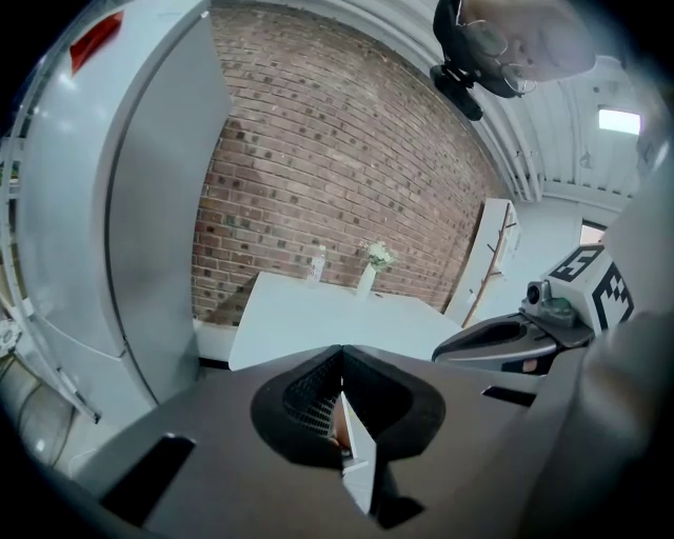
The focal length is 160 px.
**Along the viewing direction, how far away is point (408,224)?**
Estimated at 1.015 m.

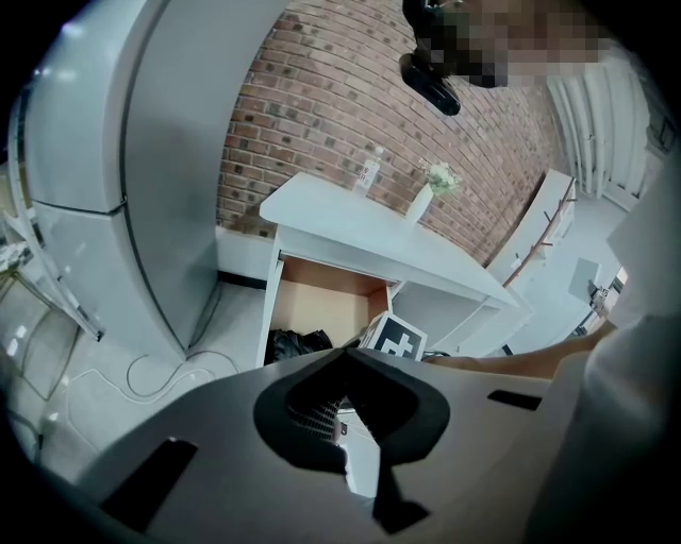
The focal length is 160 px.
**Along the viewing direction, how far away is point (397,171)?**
Estimated at 0.704 m.

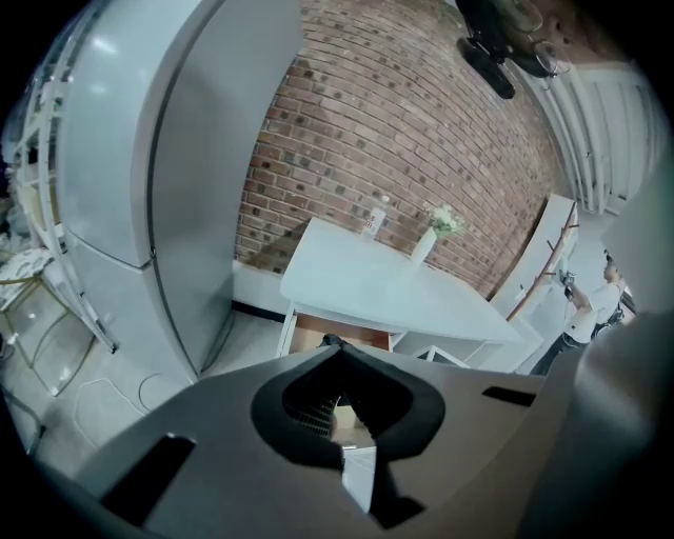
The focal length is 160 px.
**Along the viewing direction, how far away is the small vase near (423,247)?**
Estimated at 0.720 m.

